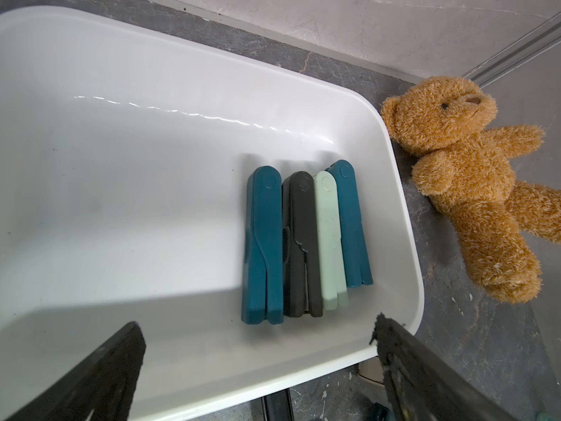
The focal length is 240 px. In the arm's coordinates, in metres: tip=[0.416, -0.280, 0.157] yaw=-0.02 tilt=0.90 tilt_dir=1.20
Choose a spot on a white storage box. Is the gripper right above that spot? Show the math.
White storage box: pixel (178, 47)
Spot straight below the gripper: (200, 318)
Error right in the image ≈ -0.049 m
Error up in the image ≈ 0.190 m
Image right, in the arm's axes = (cos(yaw), sin(yaw)) = (cos(-0.02), sin(-0.02)) = (1.000, -0.020)
Image up, in the arm's axes = (-sin(yaw), cos(yaw)) = (0.020, 1.000)
Move = error right × image right + error up × image up = -0.049 × (1.000, -0.020) + 0.190 × (0.020, 1.000) = (-0.045, 0.191) m
New position = tip + move = (0.416, -0.280) + (-0.045, 0.191) = (0.371, -0.089) m
Distance to move = √((-0.045)² + 0.191²) = 0.196 m
Lined up (within 0.02 m)? 0.196 ≥ 0.02, so no
